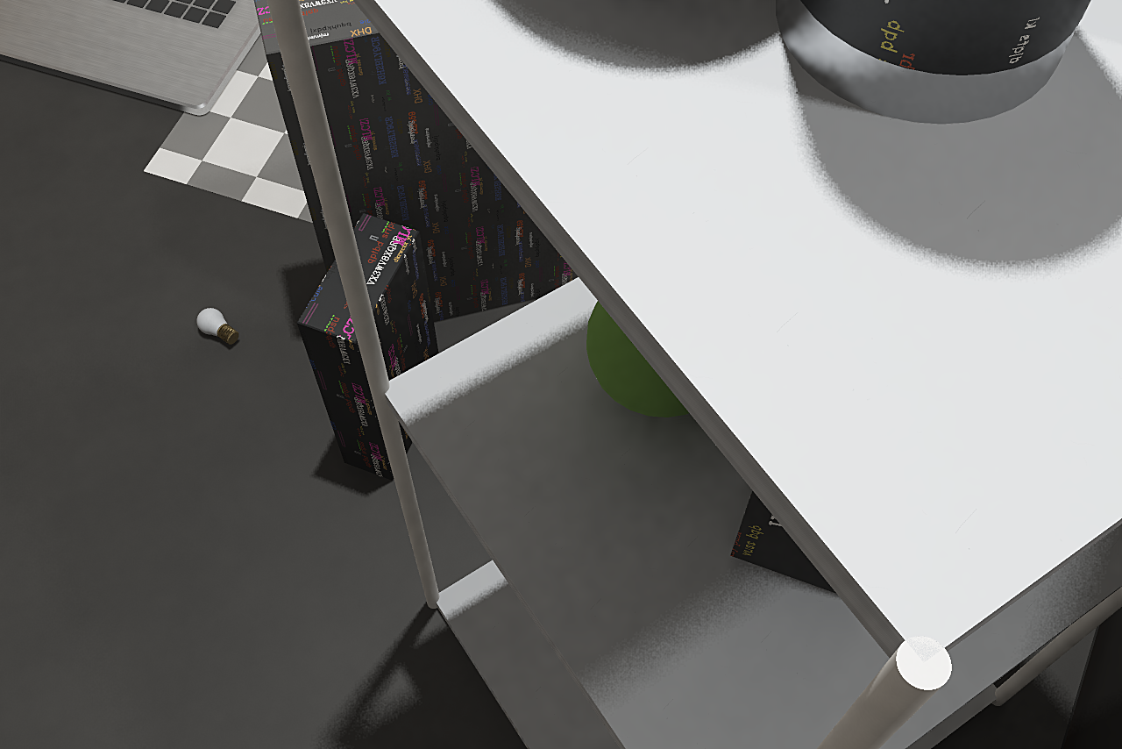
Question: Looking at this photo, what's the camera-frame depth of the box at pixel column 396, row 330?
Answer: 76.1 cm.

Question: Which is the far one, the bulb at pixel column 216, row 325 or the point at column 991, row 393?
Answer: The bulb at pixel column 216, row 325.

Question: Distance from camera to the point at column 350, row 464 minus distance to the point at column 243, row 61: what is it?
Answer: -20.1 cm.

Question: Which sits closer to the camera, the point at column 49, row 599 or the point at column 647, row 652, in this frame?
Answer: The point at column 647, row 652.

